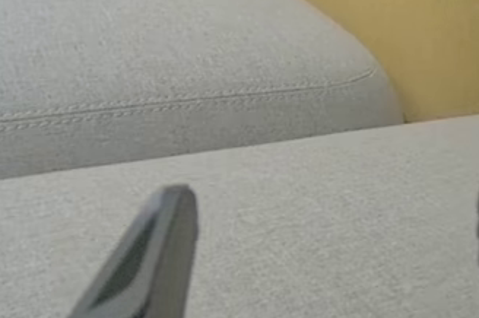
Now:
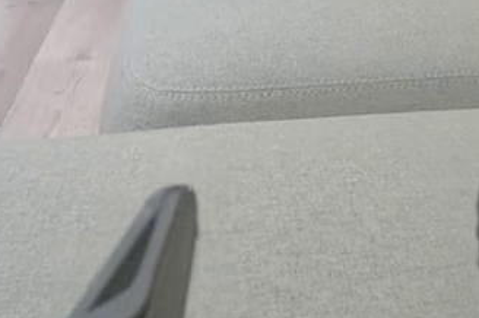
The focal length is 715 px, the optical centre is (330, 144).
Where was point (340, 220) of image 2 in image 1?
out of view
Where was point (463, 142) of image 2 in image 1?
[86, 245]
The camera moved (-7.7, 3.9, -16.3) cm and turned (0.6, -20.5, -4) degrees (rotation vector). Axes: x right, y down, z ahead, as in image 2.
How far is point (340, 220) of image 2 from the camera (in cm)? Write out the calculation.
Match in image 1: out of view, so can't triangulate
Depth by eye ~ 35.8 cm
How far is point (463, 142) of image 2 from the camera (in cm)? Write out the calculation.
Match in image 1: (86, 245)
Lens distortion: small
Corrected for the turn = (86, 245) rotated by (-0.6, 20.5, 4) degrees = (344, 239)
Parallax in x = 344 - 463 = -119 px
Pixels from centre = 344 - 330 = 14 px
Depth = (focal length * move right - pixels from centre * move ahead) / parallax = (715 * (-7.7) - 14 * (-16.3)) / (-119) = (-5505.5 - (-228.2)) / (-119) = -5277.3 / (-119) = 44.3 cm
